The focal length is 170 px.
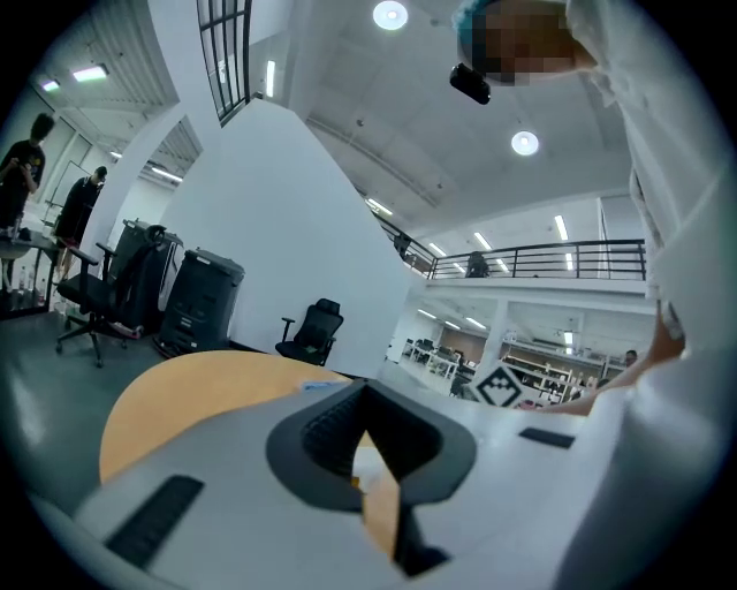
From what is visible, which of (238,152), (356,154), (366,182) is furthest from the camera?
(366,182)

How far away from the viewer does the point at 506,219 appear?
450.9cm

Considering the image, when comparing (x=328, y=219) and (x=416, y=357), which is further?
(x=416, y=357)

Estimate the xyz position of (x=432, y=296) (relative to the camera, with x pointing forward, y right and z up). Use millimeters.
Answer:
(4541, 1743, -38)

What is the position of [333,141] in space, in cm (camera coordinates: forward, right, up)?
(430.8, -107.6, 480.3)

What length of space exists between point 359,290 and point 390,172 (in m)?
4.57

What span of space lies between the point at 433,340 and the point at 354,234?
7.16 m

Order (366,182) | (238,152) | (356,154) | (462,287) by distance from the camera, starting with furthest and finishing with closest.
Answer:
(366,182) > (356,154) > (462,287) > (238,152)

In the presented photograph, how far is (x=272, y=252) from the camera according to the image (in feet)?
6.49

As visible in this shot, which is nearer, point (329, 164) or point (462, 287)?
point (329, 164)

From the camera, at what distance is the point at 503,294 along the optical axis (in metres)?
2.87

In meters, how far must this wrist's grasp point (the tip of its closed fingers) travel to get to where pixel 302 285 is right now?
2.25

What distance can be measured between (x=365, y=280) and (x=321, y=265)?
68.1 centimetres

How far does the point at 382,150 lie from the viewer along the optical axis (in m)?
4.28

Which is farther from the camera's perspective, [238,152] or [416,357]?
[416,357]

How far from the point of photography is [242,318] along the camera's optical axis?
186.1cm

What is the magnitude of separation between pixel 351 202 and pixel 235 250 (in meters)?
1.71

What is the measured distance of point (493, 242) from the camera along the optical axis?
5.74 meters

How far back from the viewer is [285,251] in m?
2.05

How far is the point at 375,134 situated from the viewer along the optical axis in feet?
12.54

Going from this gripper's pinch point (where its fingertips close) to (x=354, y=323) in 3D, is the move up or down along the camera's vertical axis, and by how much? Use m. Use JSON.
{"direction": "down", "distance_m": 0.358}

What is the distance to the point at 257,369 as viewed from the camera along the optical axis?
0.54 metres

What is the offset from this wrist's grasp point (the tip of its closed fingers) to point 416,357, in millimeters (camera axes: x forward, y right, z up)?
(7604, 2248, -2873)

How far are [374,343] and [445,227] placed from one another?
4.54m

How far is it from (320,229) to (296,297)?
96.5cm

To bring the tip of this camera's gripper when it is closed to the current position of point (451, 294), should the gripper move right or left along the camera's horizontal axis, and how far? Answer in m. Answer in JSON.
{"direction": "right", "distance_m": 2.040}

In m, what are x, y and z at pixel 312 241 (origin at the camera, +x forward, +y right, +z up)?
(2.190, -0.733, 0.716)
